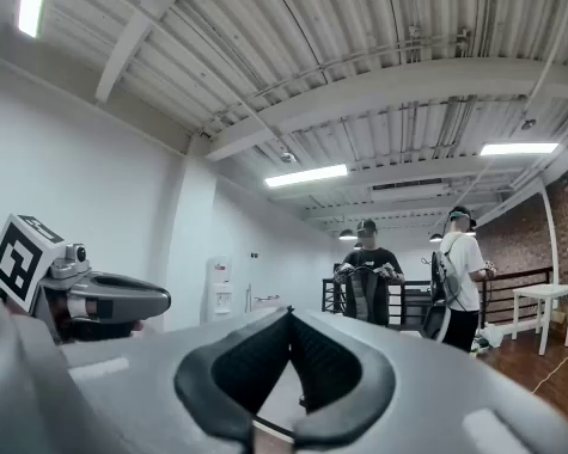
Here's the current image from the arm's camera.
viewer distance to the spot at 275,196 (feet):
12.8
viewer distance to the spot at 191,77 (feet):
4.8
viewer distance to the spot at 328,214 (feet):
16.4
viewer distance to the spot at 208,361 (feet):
0.2
